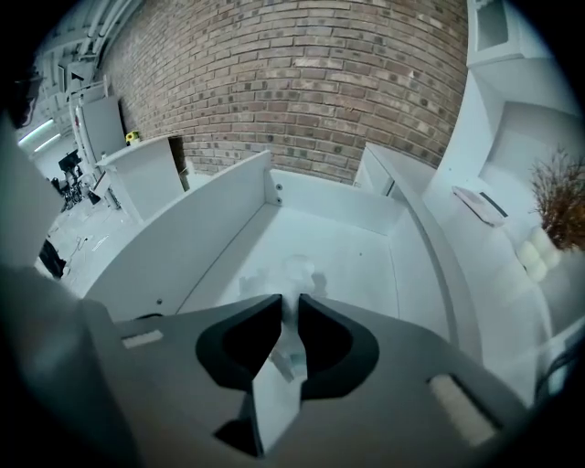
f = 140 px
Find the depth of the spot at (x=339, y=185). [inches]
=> 9.7
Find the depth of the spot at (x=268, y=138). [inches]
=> 28.1
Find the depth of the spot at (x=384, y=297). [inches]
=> 6.8
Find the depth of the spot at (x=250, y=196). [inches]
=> 10.0
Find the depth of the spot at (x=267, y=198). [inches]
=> 12.2
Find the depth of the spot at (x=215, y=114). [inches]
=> 26.4
